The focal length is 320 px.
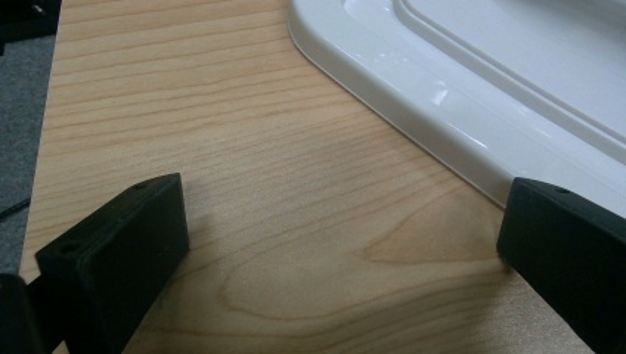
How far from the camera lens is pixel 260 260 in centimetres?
9.6

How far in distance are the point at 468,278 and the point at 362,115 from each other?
6.4cm

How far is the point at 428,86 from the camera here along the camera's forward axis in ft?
0.375

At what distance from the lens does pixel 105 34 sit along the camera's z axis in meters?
0.132

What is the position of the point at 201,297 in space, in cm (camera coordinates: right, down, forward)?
(-3.1, 3.5, 9.1)

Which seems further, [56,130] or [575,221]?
[56,130]

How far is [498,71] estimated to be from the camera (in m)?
0.125

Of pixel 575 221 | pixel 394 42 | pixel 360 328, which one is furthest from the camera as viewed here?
pixel 394 42

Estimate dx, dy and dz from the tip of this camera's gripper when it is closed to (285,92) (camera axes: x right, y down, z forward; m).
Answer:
(-0.020, -0.039, 0.009)

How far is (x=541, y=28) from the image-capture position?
13.5 centimetres

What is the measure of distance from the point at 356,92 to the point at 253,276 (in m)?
0.076

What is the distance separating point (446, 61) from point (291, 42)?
0.064m

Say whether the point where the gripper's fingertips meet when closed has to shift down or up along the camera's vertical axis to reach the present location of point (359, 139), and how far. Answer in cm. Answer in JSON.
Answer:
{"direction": "up", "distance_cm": 2.0}

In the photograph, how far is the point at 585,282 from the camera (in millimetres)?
64

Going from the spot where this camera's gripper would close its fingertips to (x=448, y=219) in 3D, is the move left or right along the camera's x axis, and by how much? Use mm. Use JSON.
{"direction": "right", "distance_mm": 34}

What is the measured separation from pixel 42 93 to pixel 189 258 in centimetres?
96.8

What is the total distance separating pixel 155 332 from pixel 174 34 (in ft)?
0.370

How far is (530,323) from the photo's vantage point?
9.1 centimetres

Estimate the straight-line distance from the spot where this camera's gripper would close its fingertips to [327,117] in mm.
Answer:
29

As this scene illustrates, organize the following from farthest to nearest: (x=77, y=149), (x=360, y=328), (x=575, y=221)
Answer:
(x=77, y=149), (x=360, y=328), (x=575, y=221)

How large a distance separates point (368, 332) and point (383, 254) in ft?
0.074

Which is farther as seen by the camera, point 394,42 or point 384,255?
point 394,42

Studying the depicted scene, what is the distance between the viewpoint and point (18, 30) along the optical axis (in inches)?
33.69

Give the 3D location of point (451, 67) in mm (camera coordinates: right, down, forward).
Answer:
(56, -44, 128)

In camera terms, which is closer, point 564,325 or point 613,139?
point 564,325

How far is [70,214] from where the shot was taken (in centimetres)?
9.9

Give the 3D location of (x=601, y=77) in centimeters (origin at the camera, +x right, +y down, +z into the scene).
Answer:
(11.3, -3.9, 12.4)
